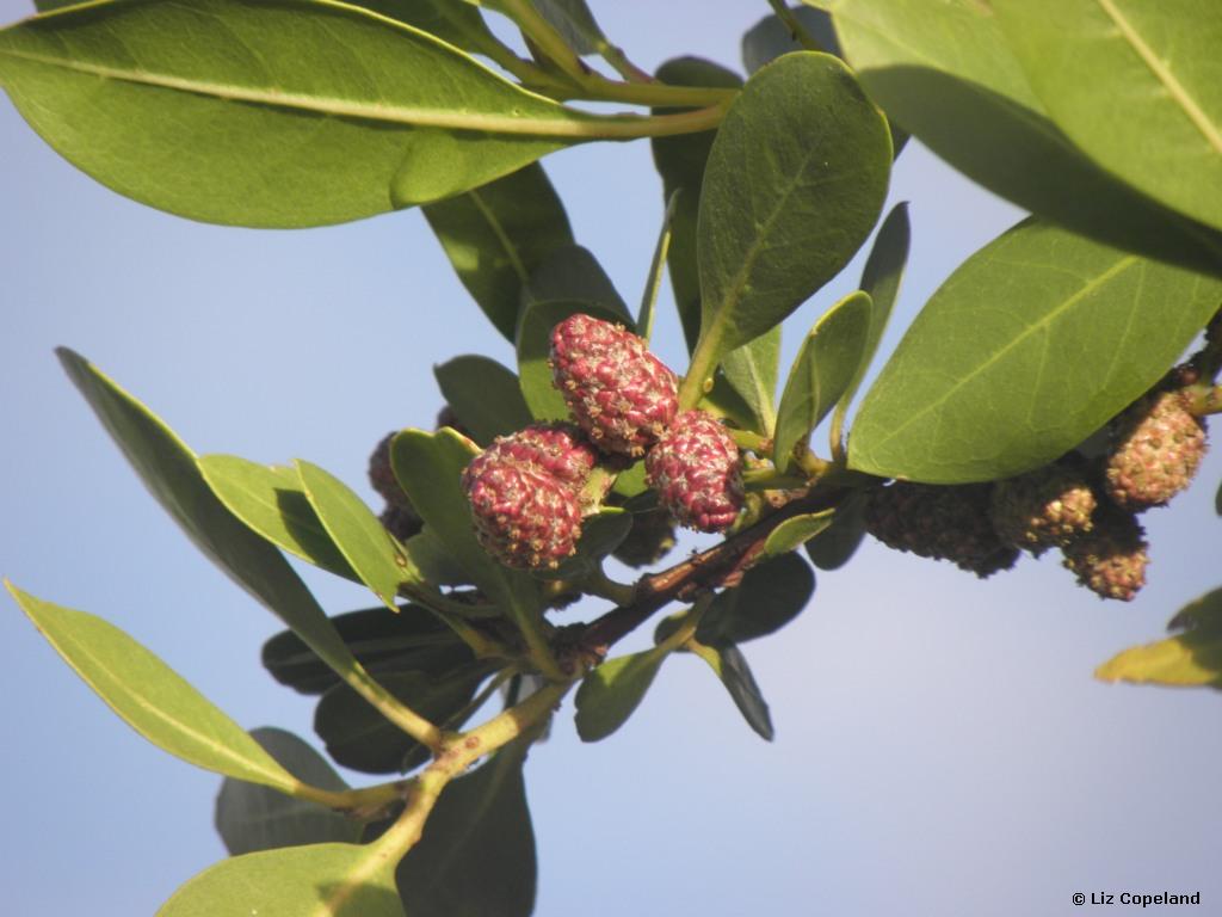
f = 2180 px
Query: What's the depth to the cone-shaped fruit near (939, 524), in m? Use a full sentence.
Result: The depth of the cone-shaped fruit near (939, 524) is 0.183 m.
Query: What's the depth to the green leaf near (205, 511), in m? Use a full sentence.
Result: The depth of the green leaf near (205, 511) is 0.181 m.
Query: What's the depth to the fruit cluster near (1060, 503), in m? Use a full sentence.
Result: The depth of the fruit cluster near (1060, 503) is 0.175 m.
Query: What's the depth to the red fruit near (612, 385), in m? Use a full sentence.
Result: The depth of the red fruit near (612, 385) is 0.168 m.
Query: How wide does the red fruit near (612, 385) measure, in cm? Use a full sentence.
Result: The red fruit near (612, 385) has a width of 0.8 cm.
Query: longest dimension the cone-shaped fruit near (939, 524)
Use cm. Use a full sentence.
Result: Judging from the image, the cone-shaped fruit near (939, 524) is about 1.3 cm long.
